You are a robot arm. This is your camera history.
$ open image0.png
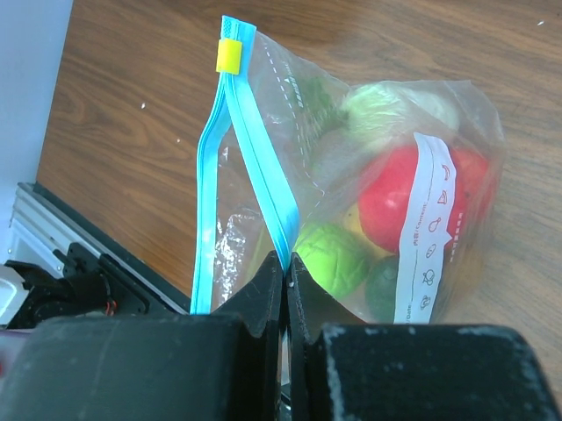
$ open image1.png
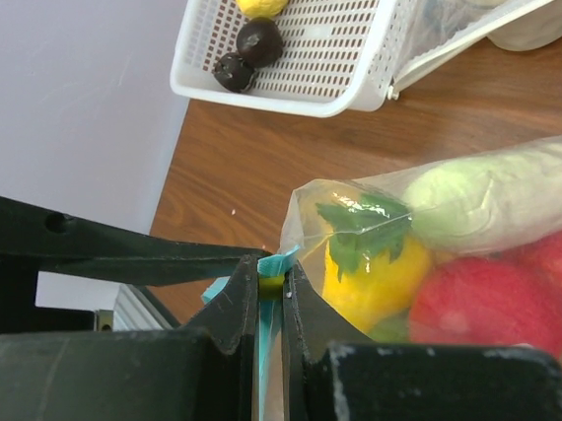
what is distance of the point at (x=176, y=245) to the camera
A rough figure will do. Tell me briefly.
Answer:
Around 15 centimeters.
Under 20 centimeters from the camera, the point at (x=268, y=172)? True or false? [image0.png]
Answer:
True.
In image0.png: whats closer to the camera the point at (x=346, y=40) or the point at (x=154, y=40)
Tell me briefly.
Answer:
Should be the point at (x=346, y=40).
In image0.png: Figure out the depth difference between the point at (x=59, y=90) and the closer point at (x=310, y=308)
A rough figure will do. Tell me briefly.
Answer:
51 centimeters, approximately.
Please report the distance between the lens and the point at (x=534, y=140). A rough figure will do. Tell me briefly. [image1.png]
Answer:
Roughly 34 centimeters.
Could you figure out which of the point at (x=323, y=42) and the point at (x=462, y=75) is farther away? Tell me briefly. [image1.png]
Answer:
The point at (x=323, y=42) is the more distant one.
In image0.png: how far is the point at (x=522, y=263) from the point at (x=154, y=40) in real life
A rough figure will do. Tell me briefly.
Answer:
About 53 centimeters apart.
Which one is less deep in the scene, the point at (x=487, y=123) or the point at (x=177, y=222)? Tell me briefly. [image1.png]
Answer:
The point at (x=487, y=123) is nearer the lens.
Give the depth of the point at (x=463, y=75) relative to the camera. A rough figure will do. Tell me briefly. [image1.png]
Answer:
Estimated at 39 centimeters.
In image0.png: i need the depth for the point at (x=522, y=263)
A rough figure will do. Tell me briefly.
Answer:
The point at (x=522, y=263) sits about 30 centimeters away.
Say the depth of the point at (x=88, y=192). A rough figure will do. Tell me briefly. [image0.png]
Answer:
About 57 centimeters from the camera.
